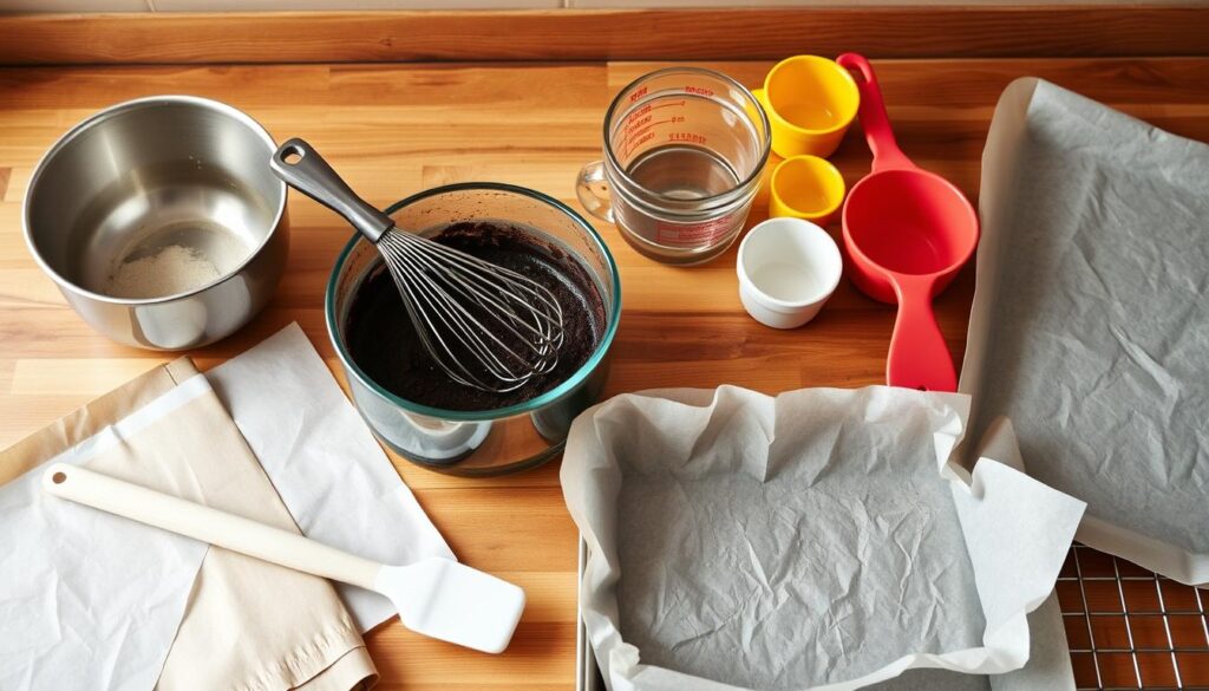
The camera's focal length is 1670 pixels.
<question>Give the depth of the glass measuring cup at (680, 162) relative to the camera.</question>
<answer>Approx. 1.100 meters</answer>
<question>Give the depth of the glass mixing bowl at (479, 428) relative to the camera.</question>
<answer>Approx. 0.932 meters</answer>
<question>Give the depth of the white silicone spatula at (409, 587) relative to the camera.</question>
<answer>Approx. 0.933 meters</answer>
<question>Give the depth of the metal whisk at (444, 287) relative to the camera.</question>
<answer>Approx. 0.998 meters</answer>
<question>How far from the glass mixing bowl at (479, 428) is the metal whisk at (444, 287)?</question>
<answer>Approx. 0.107 meters</answer>
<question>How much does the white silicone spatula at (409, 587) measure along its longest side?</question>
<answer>Approx. 0.279 meters</answer>
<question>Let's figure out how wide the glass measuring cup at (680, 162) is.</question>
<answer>Approx. 0.104 meters</answer>
